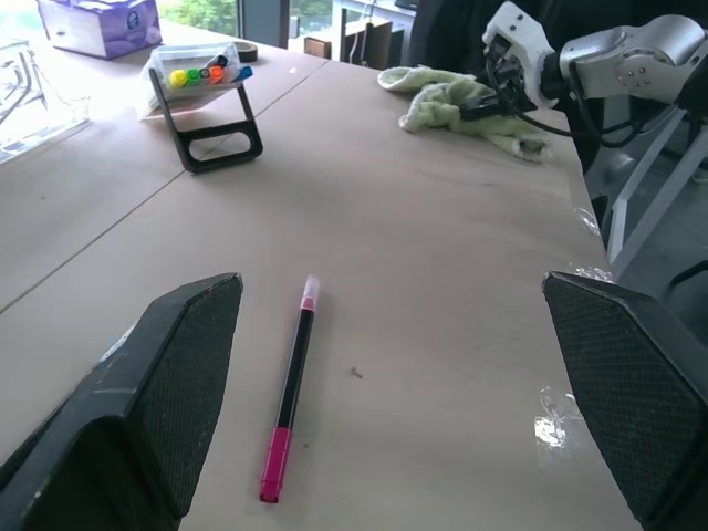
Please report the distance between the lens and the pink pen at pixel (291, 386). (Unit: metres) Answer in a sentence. The pink pen at pixel (291, 386) sits 0.24 metres from the camera.
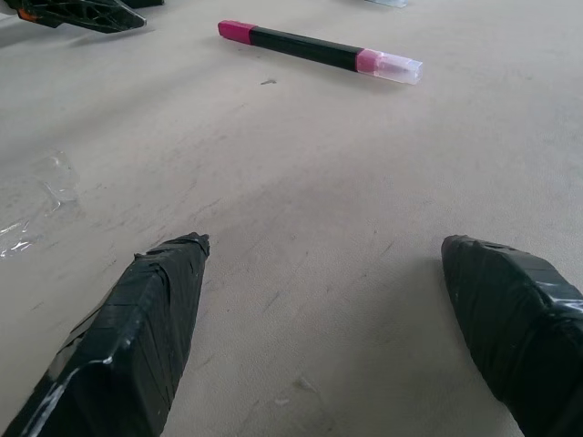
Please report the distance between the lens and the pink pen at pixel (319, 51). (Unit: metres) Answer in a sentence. The pink pen at pixel (319, 51) sits 0.19 metres from the camera.
